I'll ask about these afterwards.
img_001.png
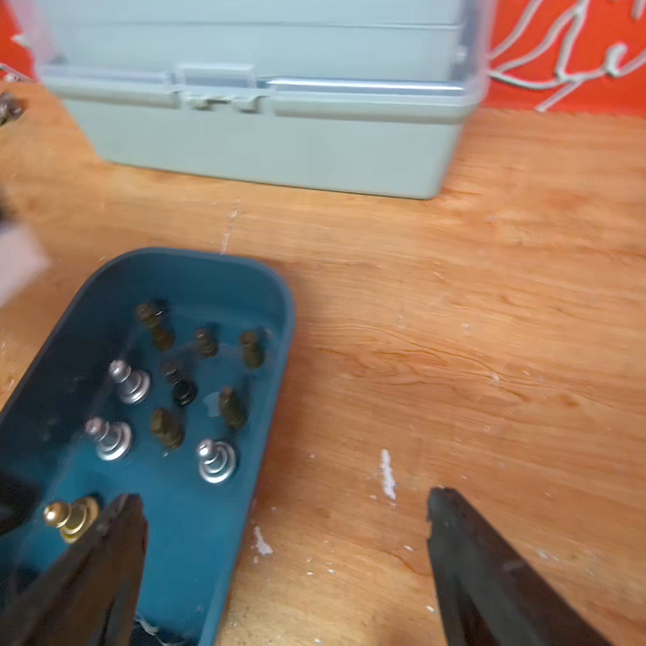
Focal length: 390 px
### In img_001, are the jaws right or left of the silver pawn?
right

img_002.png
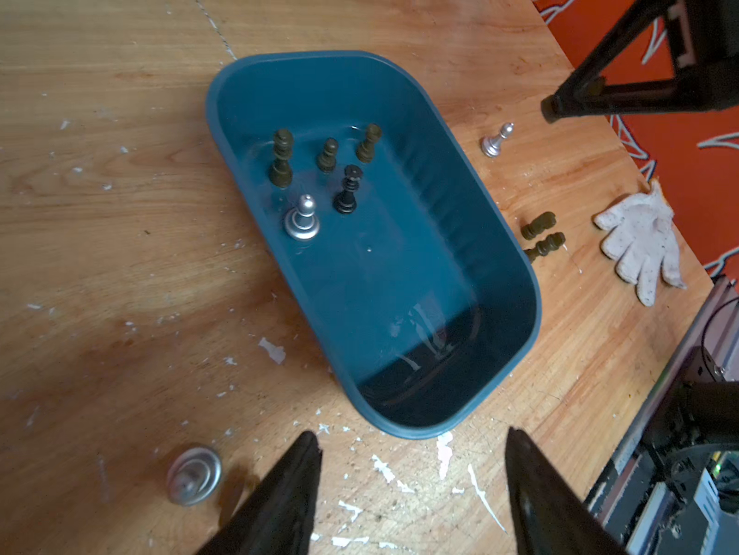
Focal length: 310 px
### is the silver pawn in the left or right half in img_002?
right

